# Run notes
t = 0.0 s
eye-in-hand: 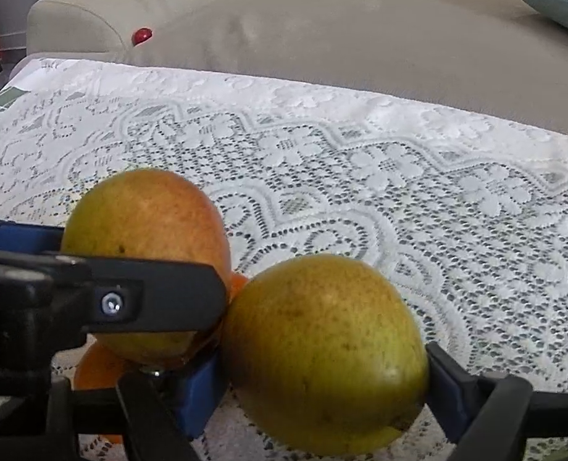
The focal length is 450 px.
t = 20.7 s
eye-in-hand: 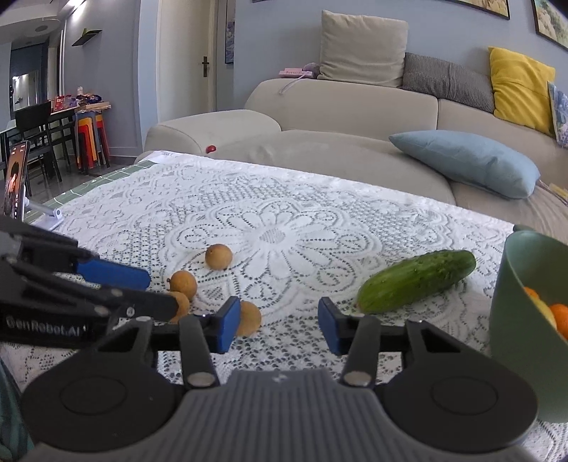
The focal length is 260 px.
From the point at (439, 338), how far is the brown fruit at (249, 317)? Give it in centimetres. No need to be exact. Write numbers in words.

fourteen centimetres

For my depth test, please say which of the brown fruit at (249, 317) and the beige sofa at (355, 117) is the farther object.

the beige sofa

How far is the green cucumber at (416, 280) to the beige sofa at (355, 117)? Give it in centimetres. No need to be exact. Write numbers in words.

one hundred eleven centimetres

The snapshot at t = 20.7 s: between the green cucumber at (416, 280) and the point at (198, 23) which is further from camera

the point at (198, 23)

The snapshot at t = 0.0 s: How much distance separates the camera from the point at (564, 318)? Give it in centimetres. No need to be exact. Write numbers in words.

twenty centimetres

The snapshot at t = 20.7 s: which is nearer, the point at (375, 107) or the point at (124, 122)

the point at (375, 107)

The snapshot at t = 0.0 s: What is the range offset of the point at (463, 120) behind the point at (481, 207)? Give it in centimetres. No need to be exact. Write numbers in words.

eight centimetres

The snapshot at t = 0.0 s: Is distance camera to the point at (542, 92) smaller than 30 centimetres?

no

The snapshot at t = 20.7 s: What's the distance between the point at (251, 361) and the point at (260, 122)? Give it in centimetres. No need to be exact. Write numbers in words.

one hundred fifteen centimetres

